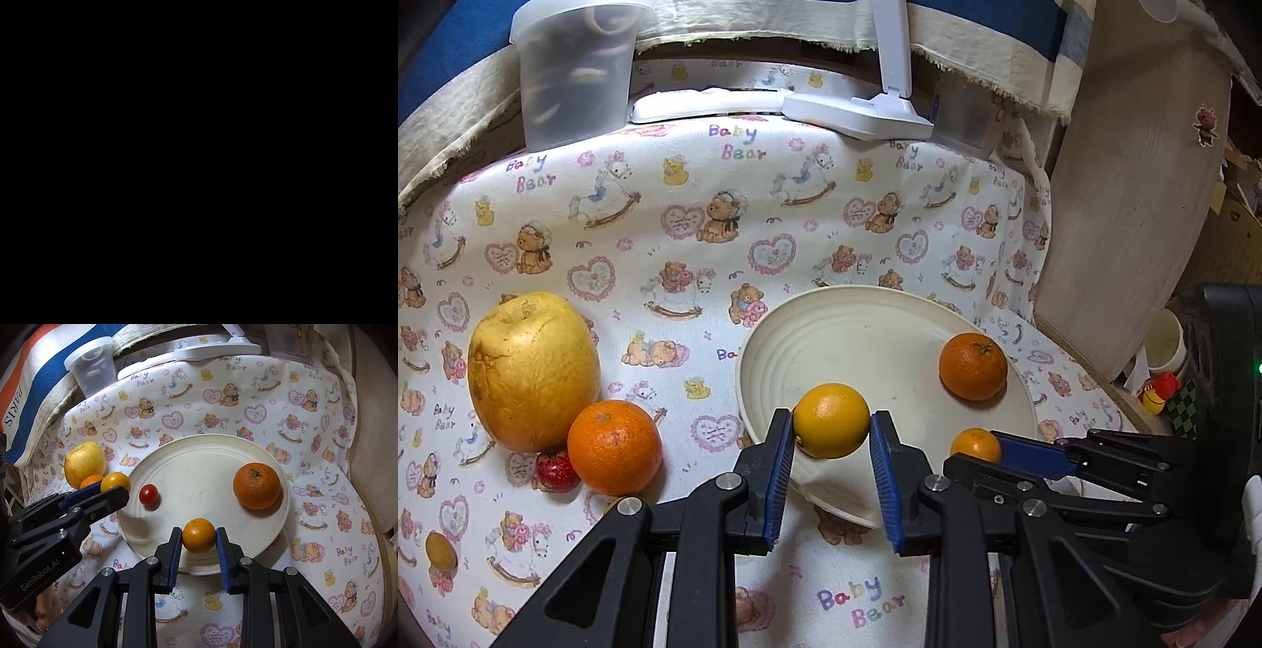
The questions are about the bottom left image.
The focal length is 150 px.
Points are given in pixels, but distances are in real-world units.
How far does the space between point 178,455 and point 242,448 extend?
0.313 ft

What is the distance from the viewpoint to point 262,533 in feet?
0.42

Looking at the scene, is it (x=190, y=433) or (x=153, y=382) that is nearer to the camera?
(x=153, y=382)

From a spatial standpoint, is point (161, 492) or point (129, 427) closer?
point (161, 492)

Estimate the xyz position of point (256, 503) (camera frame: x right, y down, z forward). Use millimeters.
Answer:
(54, 10, 137)

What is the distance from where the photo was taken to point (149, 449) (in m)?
0.26

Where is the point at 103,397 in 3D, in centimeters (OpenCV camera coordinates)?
(-15.9, -15.9, 18.3)

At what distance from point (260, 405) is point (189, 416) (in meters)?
0.11

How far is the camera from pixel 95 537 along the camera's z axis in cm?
16.7

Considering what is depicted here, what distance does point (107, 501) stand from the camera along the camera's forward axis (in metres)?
0.10

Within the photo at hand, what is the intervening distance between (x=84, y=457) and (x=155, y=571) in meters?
0.23

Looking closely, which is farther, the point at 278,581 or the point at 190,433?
the point at 190,433

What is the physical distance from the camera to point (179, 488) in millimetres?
192

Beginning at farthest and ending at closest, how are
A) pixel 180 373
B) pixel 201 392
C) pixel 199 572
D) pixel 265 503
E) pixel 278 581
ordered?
pixel 201 392 > pixel 180 373 > pixel 265 503 > pixel 199 572 > pixel 278 581

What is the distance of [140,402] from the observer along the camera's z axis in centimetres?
19.7

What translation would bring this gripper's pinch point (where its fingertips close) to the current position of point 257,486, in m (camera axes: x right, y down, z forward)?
(0.052, -0.041, 0.003)

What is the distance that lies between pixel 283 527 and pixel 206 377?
21.3cm

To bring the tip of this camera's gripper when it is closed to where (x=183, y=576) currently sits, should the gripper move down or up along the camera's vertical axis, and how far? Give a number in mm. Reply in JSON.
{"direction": "down", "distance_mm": 43}

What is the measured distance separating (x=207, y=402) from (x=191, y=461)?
9.3 cm

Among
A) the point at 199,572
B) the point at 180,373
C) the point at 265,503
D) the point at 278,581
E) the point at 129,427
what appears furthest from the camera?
the point at 129,427

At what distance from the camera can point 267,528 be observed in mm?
128

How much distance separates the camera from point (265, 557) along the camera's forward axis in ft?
0.41

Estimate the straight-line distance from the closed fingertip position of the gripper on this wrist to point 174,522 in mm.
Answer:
43

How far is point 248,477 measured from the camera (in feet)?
0.46

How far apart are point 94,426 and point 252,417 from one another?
11.32 inches

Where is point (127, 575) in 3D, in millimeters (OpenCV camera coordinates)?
(-40, 46, 69)

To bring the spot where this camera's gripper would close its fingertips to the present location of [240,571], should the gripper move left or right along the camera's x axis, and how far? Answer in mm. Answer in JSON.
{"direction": "right", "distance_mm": 22}
